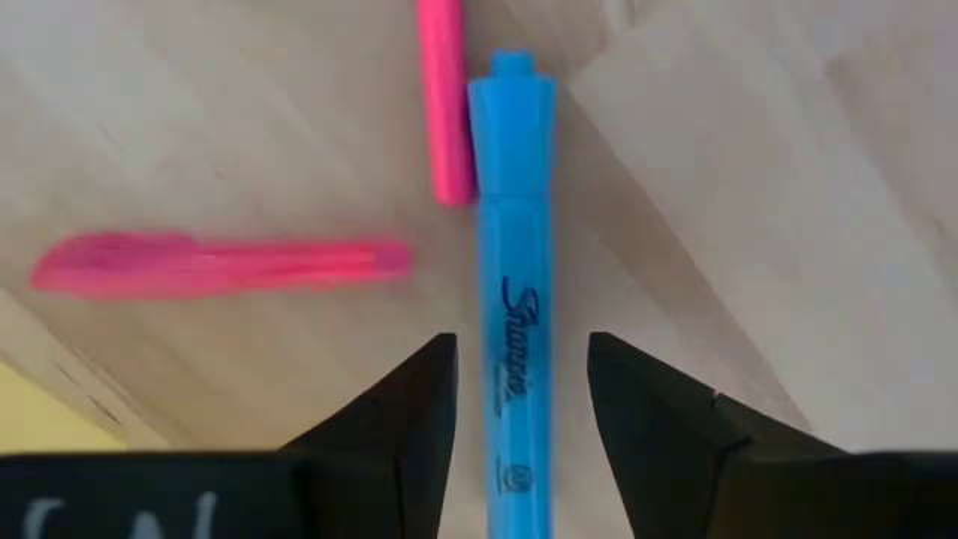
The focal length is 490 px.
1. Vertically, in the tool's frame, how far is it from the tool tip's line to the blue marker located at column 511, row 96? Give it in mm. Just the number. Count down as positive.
-56
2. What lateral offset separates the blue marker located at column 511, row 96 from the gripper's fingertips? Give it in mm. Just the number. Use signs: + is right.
-5
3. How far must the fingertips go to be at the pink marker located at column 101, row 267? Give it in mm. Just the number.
104
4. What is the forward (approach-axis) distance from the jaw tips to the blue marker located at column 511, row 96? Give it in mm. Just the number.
6
